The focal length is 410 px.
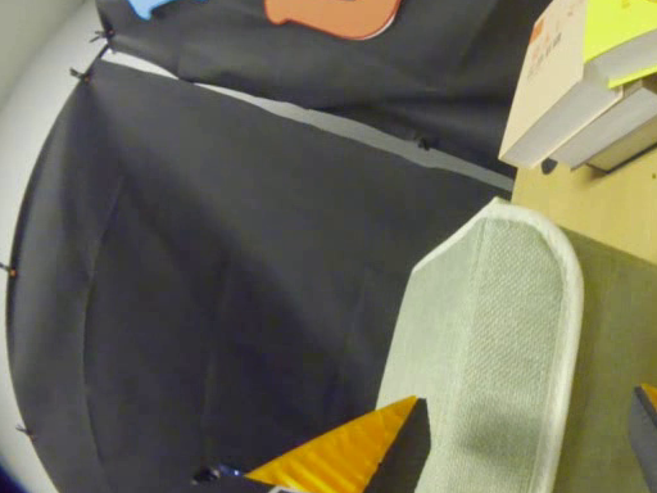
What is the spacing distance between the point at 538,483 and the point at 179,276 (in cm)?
111.8

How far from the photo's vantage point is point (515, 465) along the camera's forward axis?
0.435 ft

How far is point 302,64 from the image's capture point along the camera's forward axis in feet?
3.14

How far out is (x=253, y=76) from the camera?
1.11 meters

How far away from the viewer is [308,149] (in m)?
1.07

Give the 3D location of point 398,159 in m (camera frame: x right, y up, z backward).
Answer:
(0.169, 0.247, -1.007)

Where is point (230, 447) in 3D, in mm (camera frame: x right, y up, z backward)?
(-364, -637, -1044)

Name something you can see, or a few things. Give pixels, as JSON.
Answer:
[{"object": "pale green fabric storage box", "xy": [510, 399]}]

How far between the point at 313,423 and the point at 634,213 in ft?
3.30

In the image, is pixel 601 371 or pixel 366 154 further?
pixel 366 154

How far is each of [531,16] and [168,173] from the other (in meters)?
1.05

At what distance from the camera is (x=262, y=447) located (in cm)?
105.1

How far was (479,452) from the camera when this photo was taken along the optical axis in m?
0.14

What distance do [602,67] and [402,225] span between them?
0.78m

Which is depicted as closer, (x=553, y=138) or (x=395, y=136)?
(x=553, y=138)

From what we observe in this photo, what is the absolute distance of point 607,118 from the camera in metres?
0.27

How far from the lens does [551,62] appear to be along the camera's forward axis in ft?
1.05

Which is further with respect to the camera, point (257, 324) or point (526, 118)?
point (257, 324)
